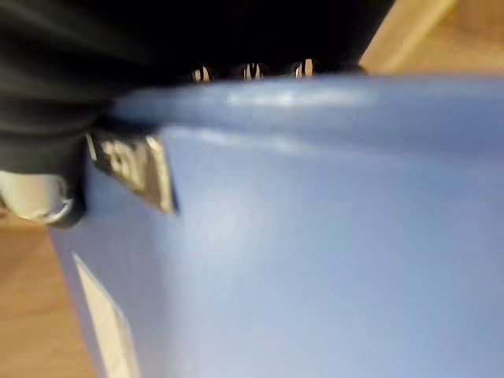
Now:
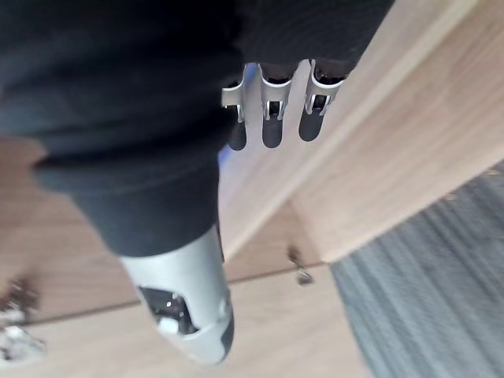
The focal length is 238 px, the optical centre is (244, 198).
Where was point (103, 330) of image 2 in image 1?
out of view
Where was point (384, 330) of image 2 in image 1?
out of view
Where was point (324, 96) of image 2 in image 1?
moved
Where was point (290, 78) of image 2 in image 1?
moved
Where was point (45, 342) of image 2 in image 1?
out of view
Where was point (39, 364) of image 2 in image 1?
out of view
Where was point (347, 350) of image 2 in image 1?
out of view
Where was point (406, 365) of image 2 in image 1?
out of view
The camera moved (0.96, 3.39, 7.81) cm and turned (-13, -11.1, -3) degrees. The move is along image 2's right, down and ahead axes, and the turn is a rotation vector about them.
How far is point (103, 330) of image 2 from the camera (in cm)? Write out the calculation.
Same point in image 1: out of view, so can't triangulate
Depth by eye ≈ 38.1 cm
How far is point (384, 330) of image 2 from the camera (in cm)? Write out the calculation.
Same point in image 1: out of view, so can't triangulate
Depth by eye ≈ 62.3 cm
